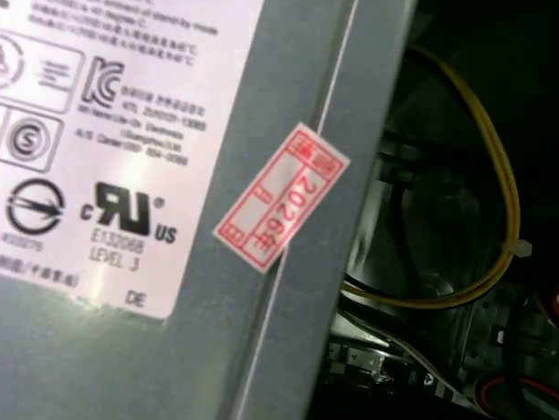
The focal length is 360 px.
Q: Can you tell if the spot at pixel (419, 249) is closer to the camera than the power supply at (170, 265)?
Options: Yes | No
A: No
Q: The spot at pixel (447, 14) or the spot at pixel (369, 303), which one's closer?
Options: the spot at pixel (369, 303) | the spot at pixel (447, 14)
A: the spot at pixel (447, 14)
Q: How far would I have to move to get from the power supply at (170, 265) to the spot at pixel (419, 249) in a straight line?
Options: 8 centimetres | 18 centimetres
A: 18 centimetres
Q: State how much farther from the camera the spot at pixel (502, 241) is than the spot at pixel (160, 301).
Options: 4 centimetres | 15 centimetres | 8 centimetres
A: 15 centimetres
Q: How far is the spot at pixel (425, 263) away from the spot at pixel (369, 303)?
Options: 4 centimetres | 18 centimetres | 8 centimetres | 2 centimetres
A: 4 centimetres
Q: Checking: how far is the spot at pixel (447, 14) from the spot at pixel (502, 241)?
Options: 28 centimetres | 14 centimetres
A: 14 centimetres
